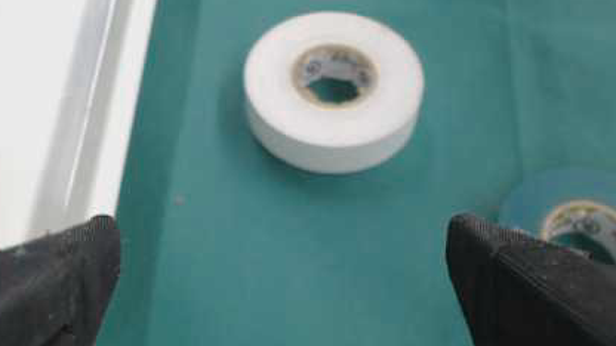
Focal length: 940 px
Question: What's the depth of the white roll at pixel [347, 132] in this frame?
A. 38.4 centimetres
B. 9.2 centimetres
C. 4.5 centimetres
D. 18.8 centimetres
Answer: A

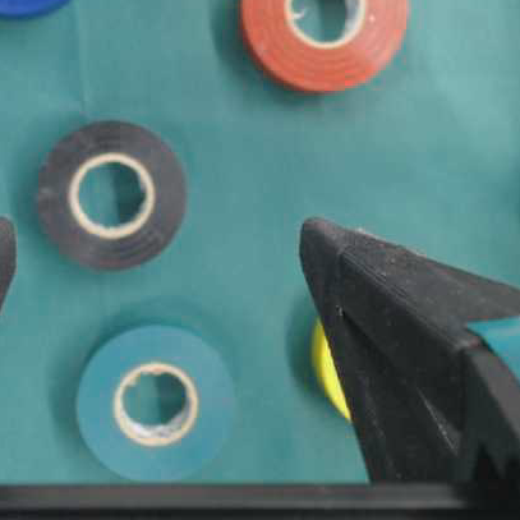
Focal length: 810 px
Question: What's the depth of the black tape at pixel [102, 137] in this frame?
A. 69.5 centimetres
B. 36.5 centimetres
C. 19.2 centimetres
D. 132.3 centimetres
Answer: B

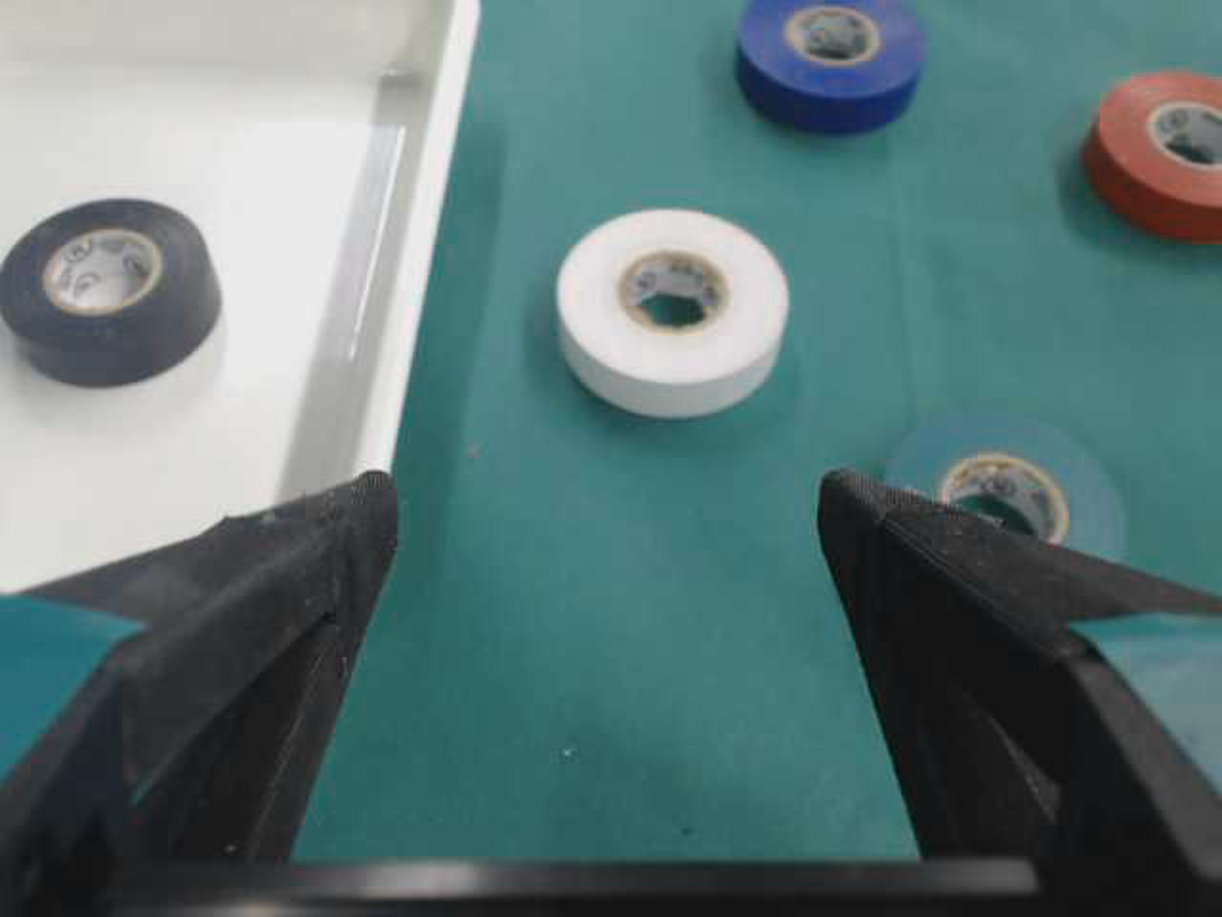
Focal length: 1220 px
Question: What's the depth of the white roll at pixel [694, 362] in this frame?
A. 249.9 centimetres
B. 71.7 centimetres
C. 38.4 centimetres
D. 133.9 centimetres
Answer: C

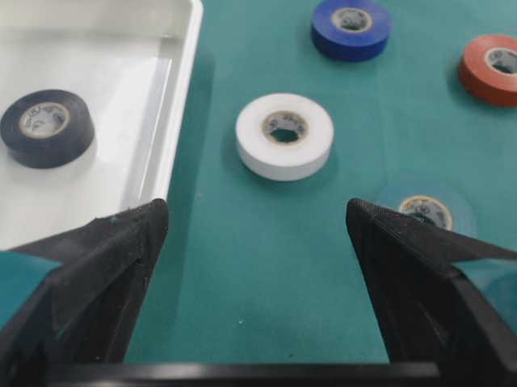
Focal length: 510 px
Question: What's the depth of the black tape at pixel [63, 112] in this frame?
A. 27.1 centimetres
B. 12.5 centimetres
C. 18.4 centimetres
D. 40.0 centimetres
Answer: D

